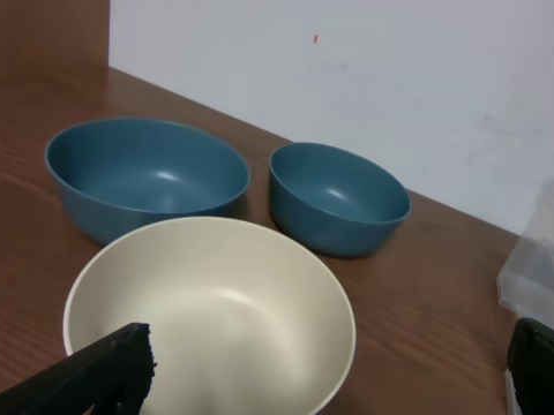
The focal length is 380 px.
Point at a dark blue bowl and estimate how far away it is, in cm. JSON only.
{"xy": [144, 172], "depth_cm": 40.2}
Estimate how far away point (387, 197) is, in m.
0.455
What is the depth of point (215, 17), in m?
0.570
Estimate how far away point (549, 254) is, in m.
0.286
